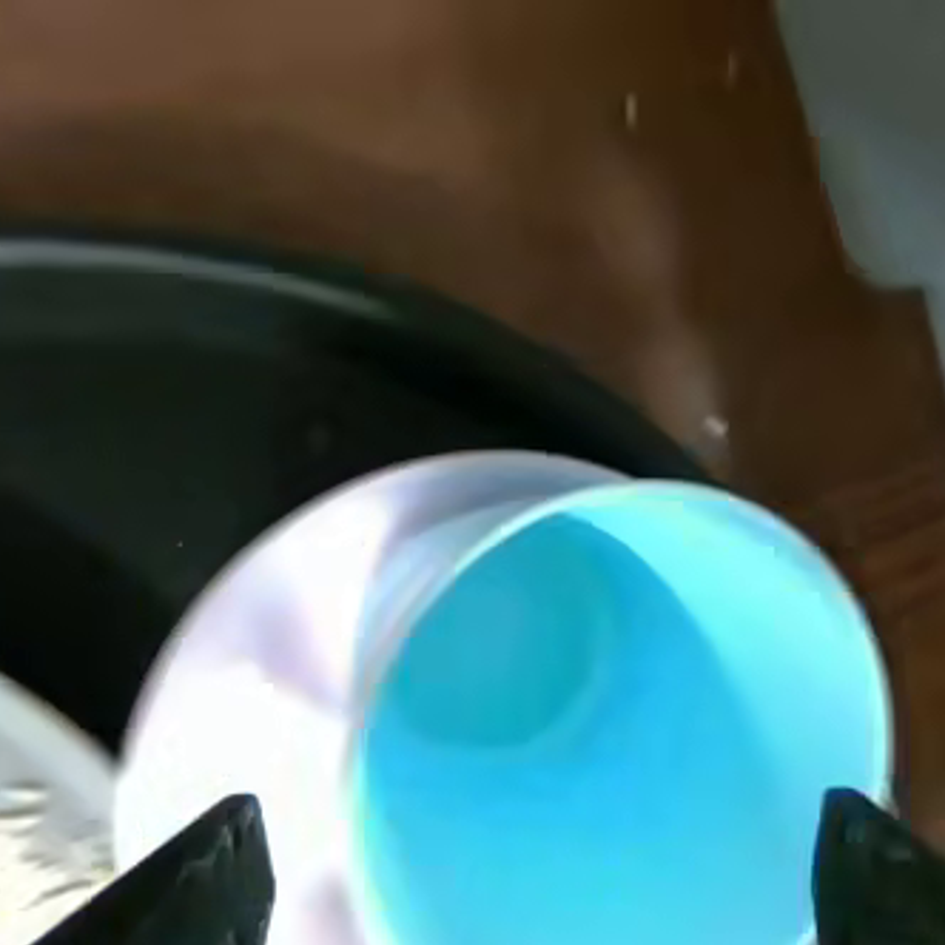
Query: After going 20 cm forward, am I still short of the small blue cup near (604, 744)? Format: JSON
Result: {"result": false}
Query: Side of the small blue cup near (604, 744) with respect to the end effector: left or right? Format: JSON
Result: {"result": "right"}
